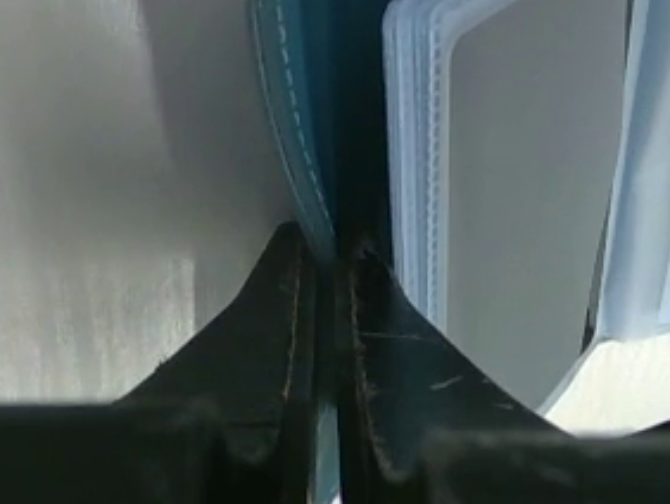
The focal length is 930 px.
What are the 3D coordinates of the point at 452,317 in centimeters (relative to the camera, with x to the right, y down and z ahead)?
(1.8, 1.0, 14.4)

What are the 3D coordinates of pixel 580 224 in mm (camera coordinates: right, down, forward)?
(46, -5, 174)

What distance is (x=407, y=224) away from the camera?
12.8 cm

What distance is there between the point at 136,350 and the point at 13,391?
1.9 centimetres

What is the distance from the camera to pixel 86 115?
12.3cm

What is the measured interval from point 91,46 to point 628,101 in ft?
0.334

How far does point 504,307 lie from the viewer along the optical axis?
0.160m

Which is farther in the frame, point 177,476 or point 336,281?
point 336,281

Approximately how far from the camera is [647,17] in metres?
0.164

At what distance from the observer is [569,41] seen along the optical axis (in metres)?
0.144

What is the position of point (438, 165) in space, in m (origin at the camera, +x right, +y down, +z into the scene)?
(0.014, -0.012, 0.124)

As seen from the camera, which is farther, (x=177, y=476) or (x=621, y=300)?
(x=621, y=300)

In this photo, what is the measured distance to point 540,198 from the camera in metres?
0.155

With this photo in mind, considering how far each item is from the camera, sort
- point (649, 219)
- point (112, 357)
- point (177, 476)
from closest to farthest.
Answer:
point (177, 476) < point (112, 357) < point (649, 219)

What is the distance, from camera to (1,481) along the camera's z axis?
3.4 cm

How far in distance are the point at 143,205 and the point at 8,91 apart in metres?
0.027

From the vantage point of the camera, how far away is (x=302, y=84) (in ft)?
0.405

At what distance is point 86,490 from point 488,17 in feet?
0.333

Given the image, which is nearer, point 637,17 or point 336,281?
point 336,281

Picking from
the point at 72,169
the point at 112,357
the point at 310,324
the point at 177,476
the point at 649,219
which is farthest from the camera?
the point at 649,219

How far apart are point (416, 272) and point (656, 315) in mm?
86

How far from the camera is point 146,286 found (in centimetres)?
14.3
